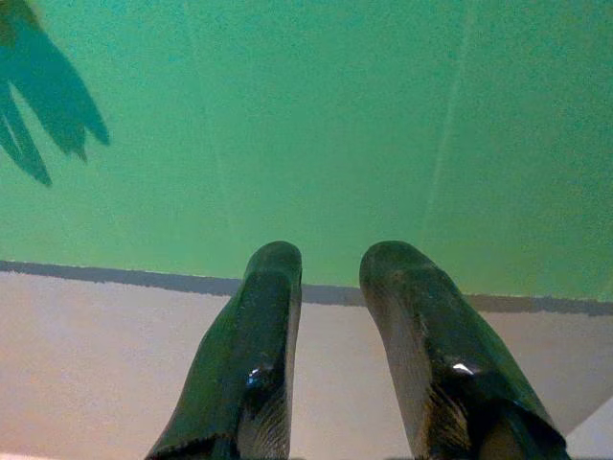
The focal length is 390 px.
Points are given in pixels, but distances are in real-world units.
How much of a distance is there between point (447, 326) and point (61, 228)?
0.275 m

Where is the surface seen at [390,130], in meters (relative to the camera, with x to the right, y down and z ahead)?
(0.044, -0.050, 0.204)

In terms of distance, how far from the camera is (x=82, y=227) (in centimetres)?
26.0

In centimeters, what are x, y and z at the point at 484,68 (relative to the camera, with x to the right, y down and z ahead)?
(8.4, -7.4, 18.3)

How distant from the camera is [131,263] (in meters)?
0.283

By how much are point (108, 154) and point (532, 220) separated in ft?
0.836

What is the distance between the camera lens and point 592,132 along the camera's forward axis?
0.201 metres

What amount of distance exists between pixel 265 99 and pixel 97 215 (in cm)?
14.0

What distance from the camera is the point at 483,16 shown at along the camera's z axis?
0.557 feet

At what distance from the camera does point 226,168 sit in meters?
0.222

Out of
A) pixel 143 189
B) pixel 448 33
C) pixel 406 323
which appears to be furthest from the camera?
pixel 143 189

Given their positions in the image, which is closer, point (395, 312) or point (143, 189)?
point (395, 312)

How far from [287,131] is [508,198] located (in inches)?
5.31

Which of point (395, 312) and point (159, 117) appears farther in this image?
point (159, 117)

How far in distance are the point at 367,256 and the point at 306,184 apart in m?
0.130

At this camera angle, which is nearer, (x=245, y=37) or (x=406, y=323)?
(x=406, y=323)

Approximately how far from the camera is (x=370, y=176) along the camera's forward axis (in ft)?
0.728

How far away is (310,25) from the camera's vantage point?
175 millimetres

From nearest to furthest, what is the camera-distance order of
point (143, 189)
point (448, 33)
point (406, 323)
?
1. point (406, 323)
2. point (448, 33)
3. point (143, 189)

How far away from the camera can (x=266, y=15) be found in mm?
173

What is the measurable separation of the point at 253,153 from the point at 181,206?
0.061 meters

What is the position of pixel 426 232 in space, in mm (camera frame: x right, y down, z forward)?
(76, 4, 246)

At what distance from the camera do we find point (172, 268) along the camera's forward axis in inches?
11.13
